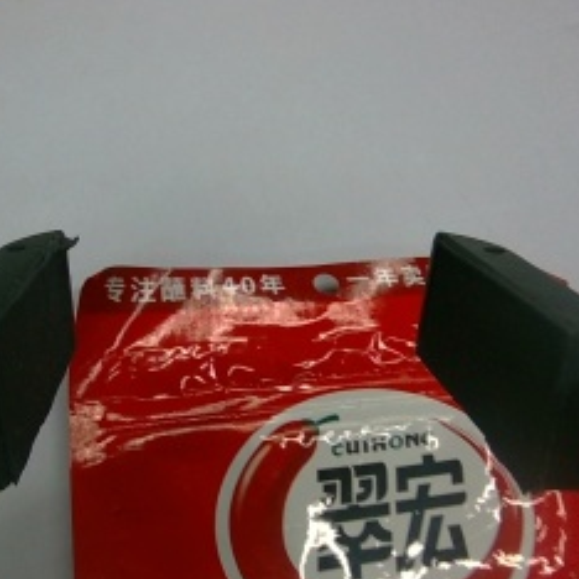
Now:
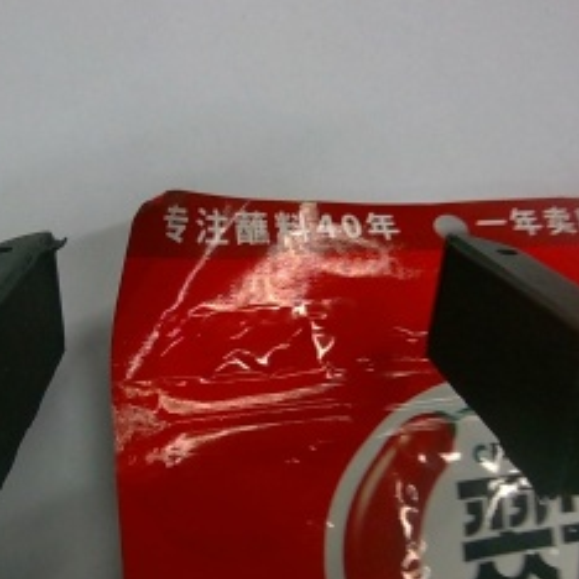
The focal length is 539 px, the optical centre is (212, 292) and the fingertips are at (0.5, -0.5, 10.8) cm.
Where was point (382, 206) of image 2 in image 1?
[272, 269]
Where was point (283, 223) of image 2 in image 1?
[196, 285]
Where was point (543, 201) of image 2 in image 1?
[399, 261]
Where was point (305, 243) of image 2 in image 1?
[213, 299]
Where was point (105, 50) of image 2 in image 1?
[76, 156]
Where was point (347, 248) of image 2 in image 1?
[244, 302]
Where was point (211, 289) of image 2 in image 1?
[142, 334]
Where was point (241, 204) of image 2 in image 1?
[165, 272]
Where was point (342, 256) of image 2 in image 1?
[240, 307]
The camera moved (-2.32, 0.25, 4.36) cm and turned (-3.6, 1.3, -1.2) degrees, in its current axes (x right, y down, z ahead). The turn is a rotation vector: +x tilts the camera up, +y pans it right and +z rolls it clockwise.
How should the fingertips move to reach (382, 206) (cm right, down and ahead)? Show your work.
Same point in image 1: (272, 269)
Lens distortion: small
With the camera's turn undone = (272, 269) rotated by (3.6, -1.3, 1.2) degrees = (261, 236)
Shift in x = 261 - 382 = -121 px
Pixels from centre = 261 - 212 = 49 px
Depth = (focal length * move right - pixels from centre * move ahead) / shift = (539 * (-2.32) - 49 * 4.36) / (-121) = (-1250.48 - 213.64) / (-121) = -1464.12 / (-121) = 12.1 cm
Right of the camera = (x - centre x) * depth / focal length = (382 - 212) * 12.1 / 539 = 3.8 cm
Down from the camera = (y - centre y) * depth / focal length = (206 - 292) * 12.1 / 539 = -1.9 cm
Offset = (right, down, depth) - fingertips = (3.8, -1.9, 12.1) - (0.5, -0.5, 10.8) = (3.3, -1.4, 1.3) cm
Between the fingers? no
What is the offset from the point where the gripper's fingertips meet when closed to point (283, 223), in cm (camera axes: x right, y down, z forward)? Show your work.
Same point in image 1: (196, 285)
Lens distortion: small
With the camera's turn undone = (196, 285) rotated by (3.6, -1.3, 1.2) degrees = (184, 251)
Shift in x = 184 - 283 = -99 px
Pixels from centre = 184 - 212 = -28 px
Depth = (focal length * move right - pixels from centre * move ahead) / shift = (539 * (-2.32) - (-28) * 4.36) / (-99) = (-1250.48 - (-122.08)) / (-99) = -1128.4 / (-99) = 11.4 cm
Right of the camera = (x - centre x) * depth / focal length = (283 - 212) * 11.4 / 539 = 1.5 cm
Down from the camera = (y - centre y) * depth / focal length = (223 - 292) * 11.4 / 539 = -1.5 cm
Offset = (right, down, depth) - fingertips = (1.5, -1.5, 11.4) - (0.5, -0.5, 10.8) = (1.0, -1.0, 0.6) cm
Between the fingers? maybe
